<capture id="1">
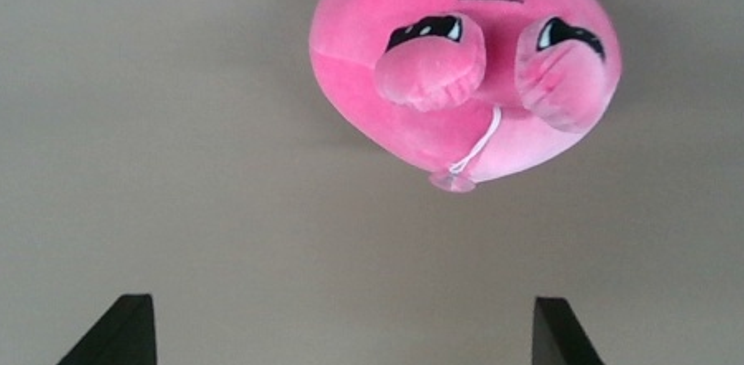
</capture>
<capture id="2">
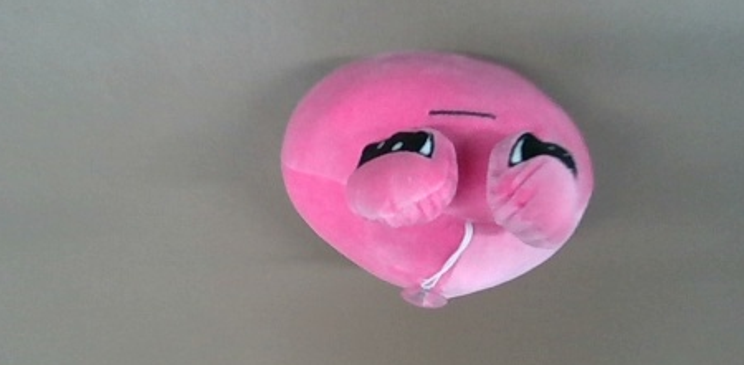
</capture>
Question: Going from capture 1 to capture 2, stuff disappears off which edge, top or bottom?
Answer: Bottom

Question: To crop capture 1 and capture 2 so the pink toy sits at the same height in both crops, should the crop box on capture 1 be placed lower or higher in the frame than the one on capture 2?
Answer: Higher

